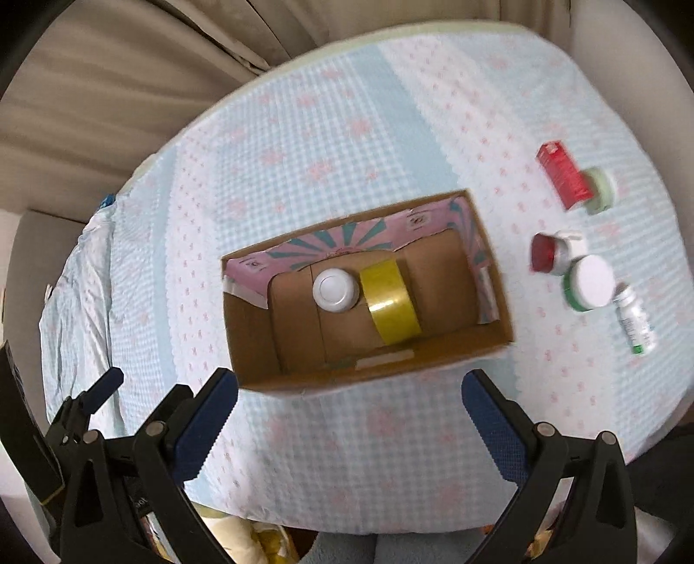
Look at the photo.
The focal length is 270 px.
Query: What's nearer the camera in this picture, the cardboard box at (494, 278) or the spot at (209, 335)?
Result: The cardboard box at (494, 278) is closer to the camera.
Query: Say the depth of the spot at (412, 288). No need to be exact.
Result: It's 34 centimeters away.
Query: Checking: how far is the white-capped jar at (335, 290) from my camera right now? No need to be exact.
Result: Its depth is about 33 centimeters.
Query: I need to know which is nearer the camera, the spot at (432, 93) or the red carton at (563, 176).
Result: Pretty sure it's the red carton at (563, 176).
Query: What depth would a depth sensor at the camera report for the spot at (278, 212)? No need to be exact.
Result: Around 41 centimeters.
Query: Please report the distance between the lens and the spot at (181, 218). No need to be exact.
Result: 49 centimeters from the camera.
